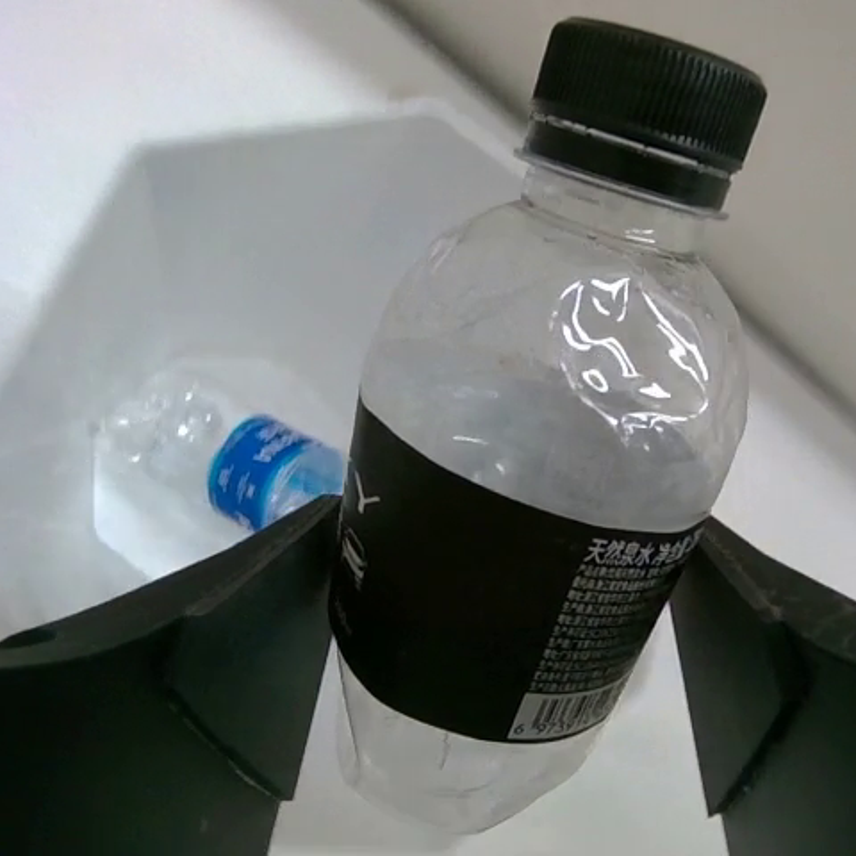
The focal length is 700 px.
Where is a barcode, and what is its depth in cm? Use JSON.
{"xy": [548, 717], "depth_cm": 11.4}
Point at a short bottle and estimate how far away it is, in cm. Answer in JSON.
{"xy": [555, 382], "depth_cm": 9.4}
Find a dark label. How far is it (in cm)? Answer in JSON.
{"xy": [493, 616], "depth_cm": 10.3}
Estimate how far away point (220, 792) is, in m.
0.09
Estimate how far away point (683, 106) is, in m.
0.09
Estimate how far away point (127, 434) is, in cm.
40.7
